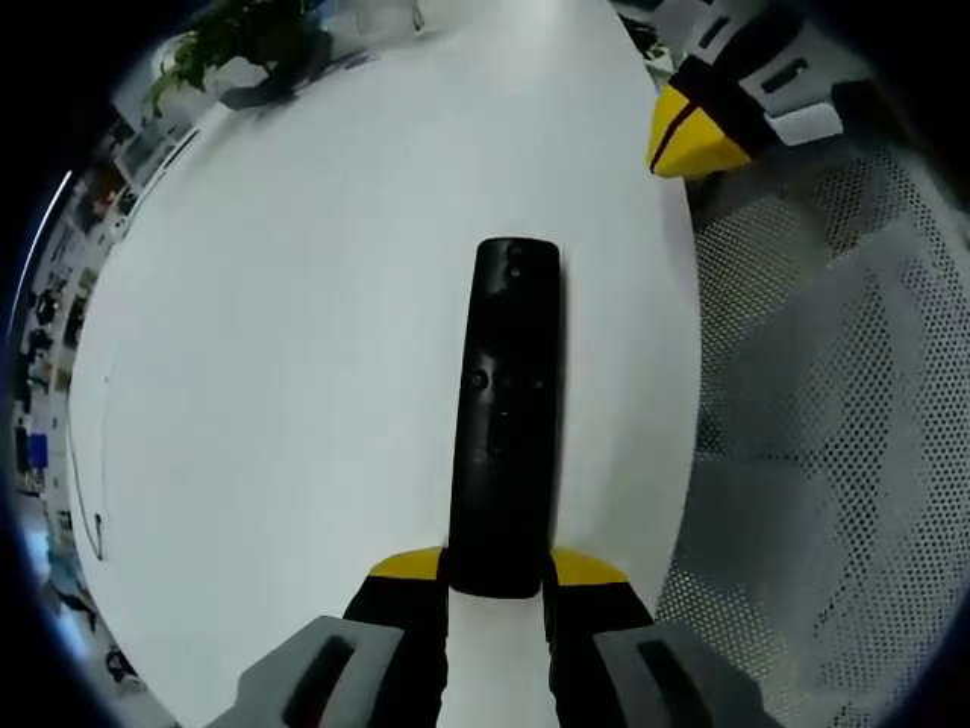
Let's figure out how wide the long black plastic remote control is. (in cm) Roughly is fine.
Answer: 4
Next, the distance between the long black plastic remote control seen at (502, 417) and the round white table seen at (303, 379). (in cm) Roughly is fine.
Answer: 10
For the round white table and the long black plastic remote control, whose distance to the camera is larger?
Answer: round white table
